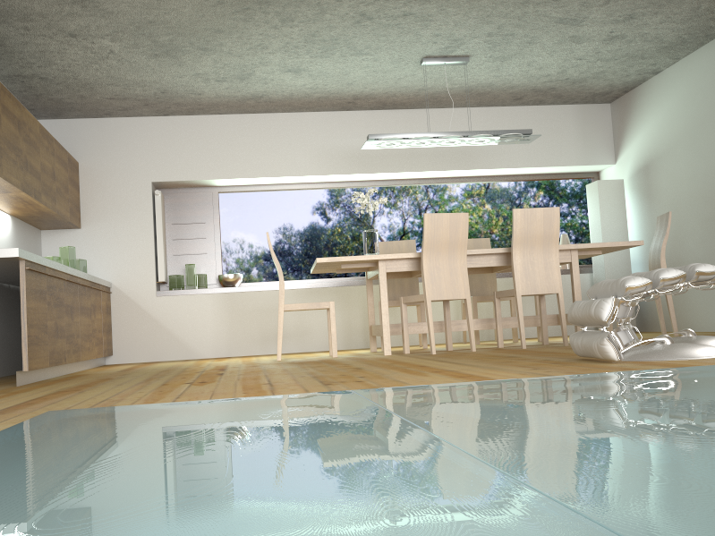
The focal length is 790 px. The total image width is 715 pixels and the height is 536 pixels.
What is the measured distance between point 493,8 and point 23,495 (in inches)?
205

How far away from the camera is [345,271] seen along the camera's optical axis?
6.77 metres

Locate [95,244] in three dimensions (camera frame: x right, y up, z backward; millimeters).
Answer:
(-2582, 229, -7725)

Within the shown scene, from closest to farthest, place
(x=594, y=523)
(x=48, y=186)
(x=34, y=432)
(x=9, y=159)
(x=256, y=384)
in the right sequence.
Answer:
(x=594, y=523) → (x=34, y=432) → (x=256, y=384) → (x=9, y=159) → (x=48, y=186)

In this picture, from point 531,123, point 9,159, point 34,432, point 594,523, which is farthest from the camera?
point 531,123

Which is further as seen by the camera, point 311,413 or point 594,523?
point 311,413

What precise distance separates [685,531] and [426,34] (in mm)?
5685

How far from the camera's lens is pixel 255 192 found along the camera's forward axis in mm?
8423

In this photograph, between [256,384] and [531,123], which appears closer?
[256,384]

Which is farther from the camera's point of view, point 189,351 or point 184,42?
point 189,351

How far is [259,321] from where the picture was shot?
790 centimetres

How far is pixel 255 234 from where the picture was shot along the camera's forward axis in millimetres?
8384

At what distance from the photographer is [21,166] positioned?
18.6ft

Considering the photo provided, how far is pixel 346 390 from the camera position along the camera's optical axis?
299 cm

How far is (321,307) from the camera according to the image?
623 centimetres

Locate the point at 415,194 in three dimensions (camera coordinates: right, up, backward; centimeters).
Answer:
(63, 80, -867)

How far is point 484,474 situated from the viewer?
49.2 inches

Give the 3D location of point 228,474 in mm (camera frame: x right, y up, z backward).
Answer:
(-223, -358, -1367)

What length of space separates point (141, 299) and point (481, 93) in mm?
3927

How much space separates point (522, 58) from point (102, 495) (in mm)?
6333

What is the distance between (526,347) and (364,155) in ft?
10.1

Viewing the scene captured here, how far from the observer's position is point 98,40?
5.80m

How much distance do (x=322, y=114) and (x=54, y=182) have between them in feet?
9.22
